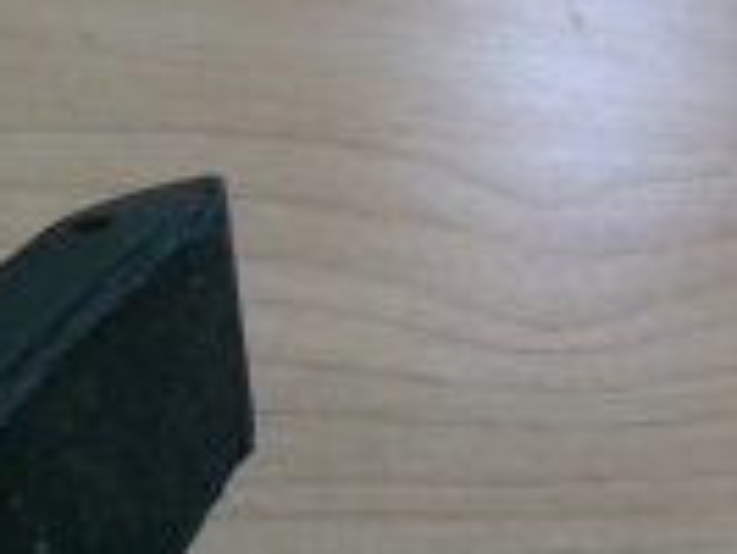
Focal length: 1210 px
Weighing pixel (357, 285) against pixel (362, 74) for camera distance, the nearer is pixel (357, 285).
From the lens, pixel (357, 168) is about 0.182 m away.
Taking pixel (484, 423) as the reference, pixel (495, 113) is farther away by 0.043 m.
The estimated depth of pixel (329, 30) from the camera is 0.205 m.
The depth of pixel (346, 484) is 0.144 m.
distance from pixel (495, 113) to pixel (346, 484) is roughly 0.074 m
